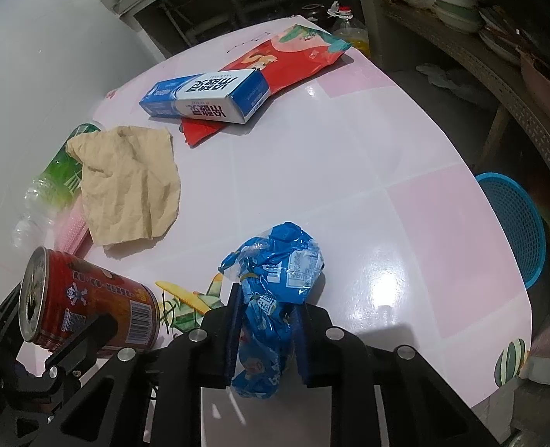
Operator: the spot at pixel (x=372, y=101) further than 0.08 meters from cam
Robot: Yep
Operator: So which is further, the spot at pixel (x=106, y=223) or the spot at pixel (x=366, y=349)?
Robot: The spot at pixel (x=106, y=223)
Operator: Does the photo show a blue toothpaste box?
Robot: Yep
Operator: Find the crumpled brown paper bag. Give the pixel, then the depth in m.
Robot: (x=131, y=185), 0.18 meters
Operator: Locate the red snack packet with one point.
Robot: (x=286, y=61)
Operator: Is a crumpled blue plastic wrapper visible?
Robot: Yep
